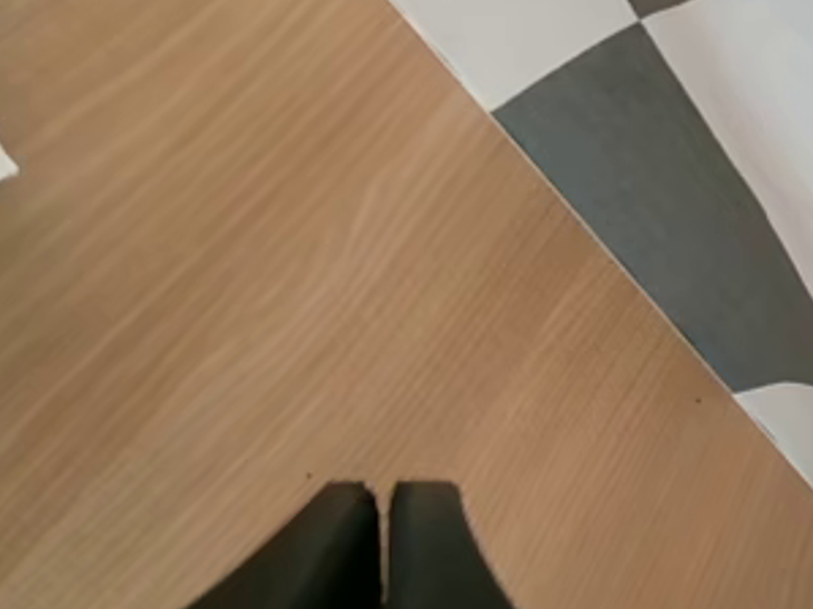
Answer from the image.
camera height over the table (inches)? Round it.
approx. 12 inches
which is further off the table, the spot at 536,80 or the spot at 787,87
the spot at 787,87
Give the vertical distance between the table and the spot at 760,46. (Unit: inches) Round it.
approx. 5 inches
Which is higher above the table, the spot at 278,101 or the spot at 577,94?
the spot at 577,94
